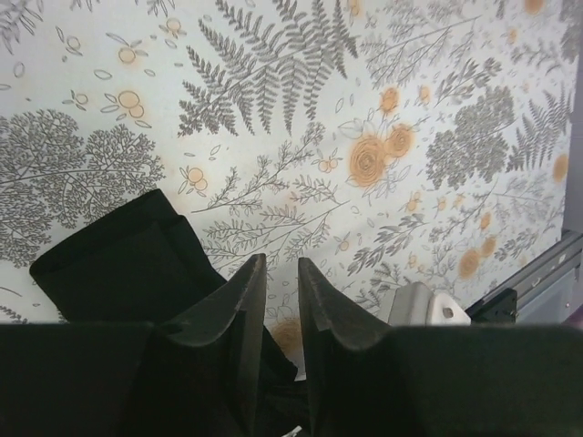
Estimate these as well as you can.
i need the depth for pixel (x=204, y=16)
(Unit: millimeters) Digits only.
219
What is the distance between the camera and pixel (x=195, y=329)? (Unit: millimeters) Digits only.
75
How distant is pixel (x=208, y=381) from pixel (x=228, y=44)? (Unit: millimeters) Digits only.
227
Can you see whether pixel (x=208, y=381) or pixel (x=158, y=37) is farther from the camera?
pixel (x=158, y=37)
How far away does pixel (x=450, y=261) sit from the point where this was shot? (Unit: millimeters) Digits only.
412
